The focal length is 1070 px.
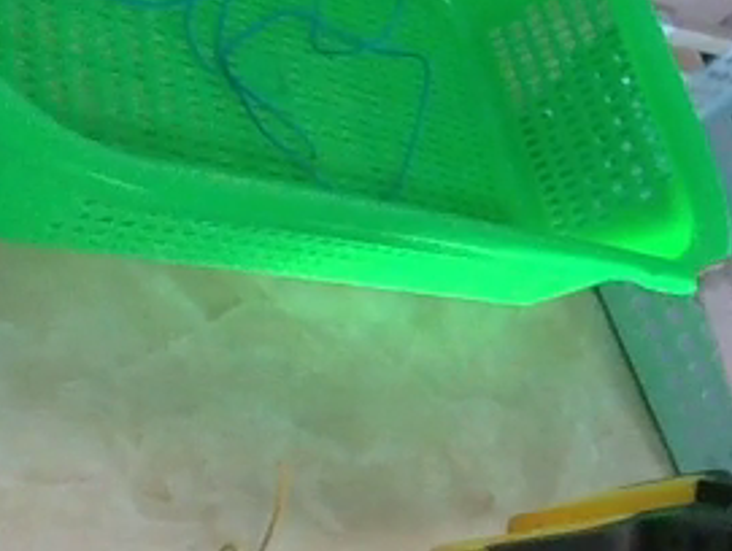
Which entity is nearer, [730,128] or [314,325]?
[314,325]

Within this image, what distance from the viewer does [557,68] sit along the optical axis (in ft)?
1.833

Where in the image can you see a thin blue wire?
(260, 4)

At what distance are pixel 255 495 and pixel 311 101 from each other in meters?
0.192

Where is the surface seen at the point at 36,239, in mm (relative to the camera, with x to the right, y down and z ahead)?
(-107, -12, 353)

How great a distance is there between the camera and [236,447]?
1.247 feet

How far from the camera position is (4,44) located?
0.394 meters

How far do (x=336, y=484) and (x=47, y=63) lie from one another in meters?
0.190

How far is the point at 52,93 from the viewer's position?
397 millimetres

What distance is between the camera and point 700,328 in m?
0.521

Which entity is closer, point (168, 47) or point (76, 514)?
point (76, 514)

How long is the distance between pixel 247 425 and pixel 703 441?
0.256 metres

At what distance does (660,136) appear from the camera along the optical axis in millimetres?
510

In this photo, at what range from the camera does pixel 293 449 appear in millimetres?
395

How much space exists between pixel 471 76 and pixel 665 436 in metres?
0.218

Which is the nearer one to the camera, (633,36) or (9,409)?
(9,409)

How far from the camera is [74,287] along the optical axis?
0.370 m

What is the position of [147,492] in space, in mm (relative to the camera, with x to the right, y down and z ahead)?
(-71, 71, 350)
